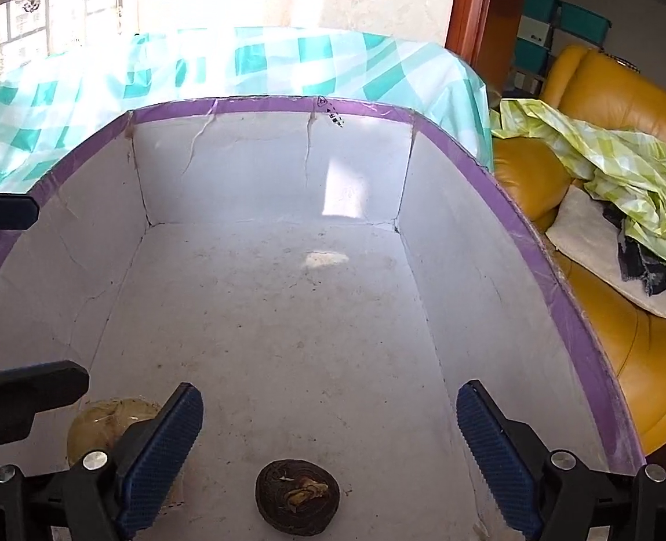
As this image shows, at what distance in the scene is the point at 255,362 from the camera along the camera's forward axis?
0.711 ft

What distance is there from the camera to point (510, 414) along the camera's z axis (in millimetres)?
145

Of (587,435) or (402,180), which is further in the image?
(402,180)

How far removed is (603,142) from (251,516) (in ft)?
3.485

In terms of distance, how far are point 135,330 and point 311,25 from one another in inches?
36.86

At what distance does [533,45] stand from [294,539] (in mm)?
4192

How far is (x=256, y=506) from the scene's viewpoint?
5.92 inches

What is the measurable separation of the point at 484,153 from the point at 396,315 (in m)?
0.175

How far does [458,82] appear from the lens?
289 mm

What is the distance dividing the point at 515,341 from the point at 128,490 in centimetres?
16.1

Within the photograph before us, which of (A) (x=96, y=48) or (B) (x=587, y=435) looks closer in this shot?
(B) (x=587, y=435)

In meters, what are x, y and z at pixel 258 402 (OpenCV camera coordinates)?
(-0.044, 0.077, 0.197)

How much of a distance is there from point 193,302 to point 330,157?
163 millimetres

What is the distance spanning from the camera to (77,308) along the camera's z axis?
7.45 inches

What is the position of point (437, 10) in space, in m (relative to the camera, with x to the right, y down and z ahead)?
(0.217, -0.551, 0.581)

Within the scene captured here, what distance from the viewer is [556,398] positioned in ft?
0.376

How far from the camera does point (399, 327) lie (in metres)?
0.248

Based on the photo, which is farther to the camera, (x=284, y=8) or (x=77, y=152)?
(x=284, y=8)

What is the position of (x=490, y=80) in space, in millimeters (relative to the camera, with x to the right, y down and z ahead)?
(367, -452, 696)

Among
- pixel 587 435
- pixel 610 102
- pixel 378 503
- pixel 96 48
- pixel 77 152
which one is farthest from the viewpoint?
pixel 610 102

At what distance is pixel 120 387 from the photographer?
0.619ft

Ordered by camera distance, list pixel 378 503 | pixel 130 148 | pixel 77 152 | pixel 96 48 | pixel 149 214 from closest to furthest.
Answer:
pixel 378 503, pixel 77 152, pixel 130 148, pixel 149 214, pixel 96 48

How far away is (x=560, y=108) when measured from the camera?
0.988 m
